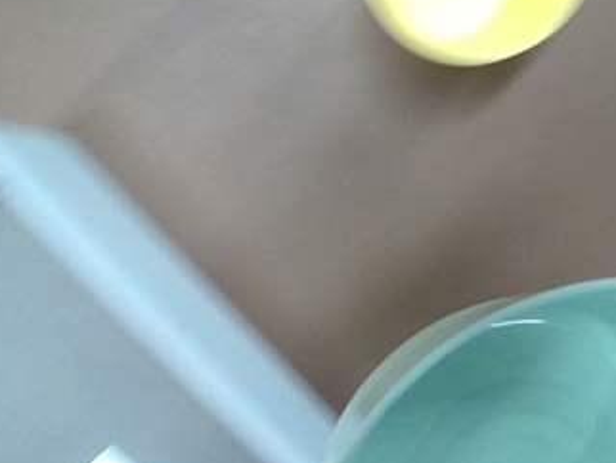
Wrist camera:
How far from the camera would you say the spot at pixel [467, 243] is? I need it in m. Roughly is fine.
The spot at pixel [467, 243] sits about 0.35 m away.
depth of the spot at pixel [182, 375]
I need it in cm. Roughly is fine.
About 36 cm from the camera.
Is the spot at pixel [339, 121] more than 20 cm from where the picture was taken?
yes
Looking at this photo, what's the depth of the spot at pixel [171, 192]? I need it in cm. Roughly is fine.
35 cm, roughly.
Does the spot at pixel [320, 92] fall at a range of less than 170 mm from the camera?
no
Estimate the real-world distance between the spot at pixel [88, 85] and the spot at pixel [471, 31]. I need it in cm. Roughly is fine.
Around 17 cm.
